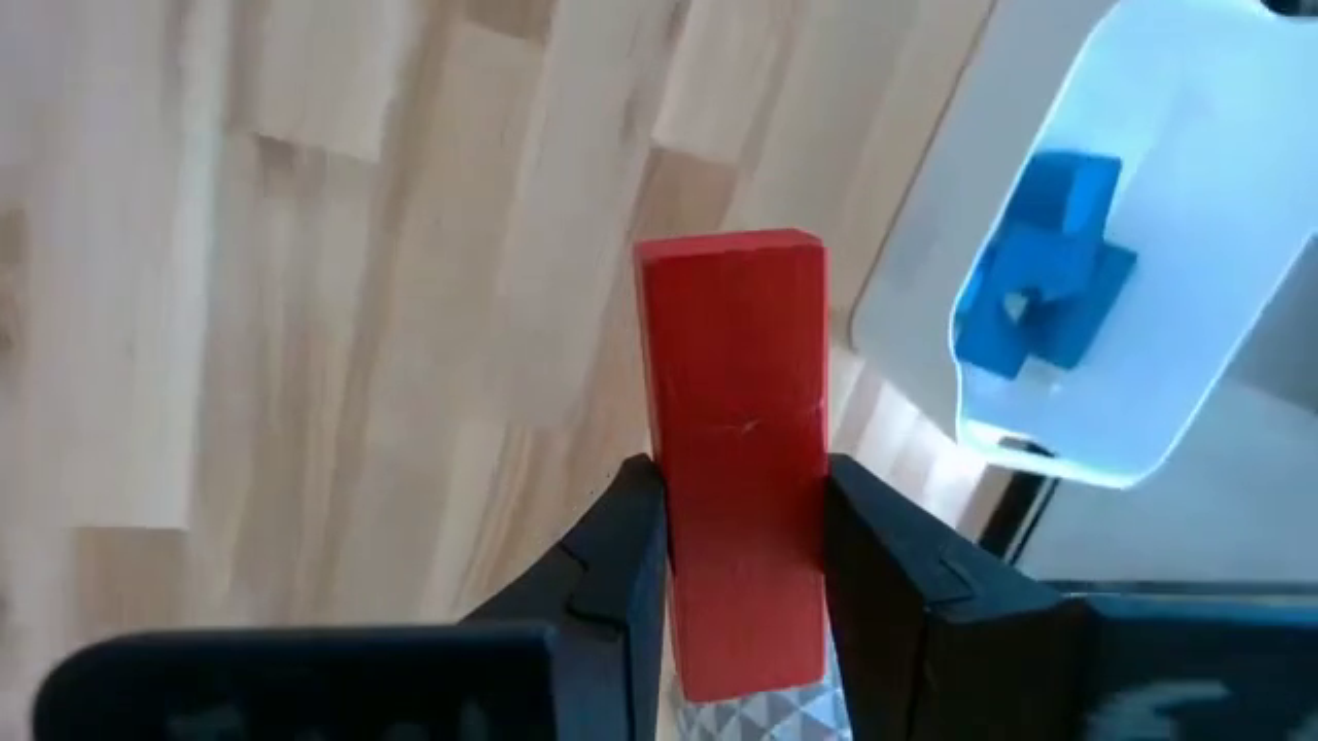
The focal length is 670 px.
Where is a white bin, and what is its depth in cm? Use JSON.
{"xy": [1168, 83], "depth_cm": 31.0}
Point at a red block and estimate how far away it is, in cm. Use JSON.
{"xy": [734, 287], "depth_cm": 8.7}
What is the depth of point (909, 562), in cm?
7.0
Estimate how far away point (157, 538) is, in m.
0.239
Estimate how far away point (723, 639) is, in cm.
10.4
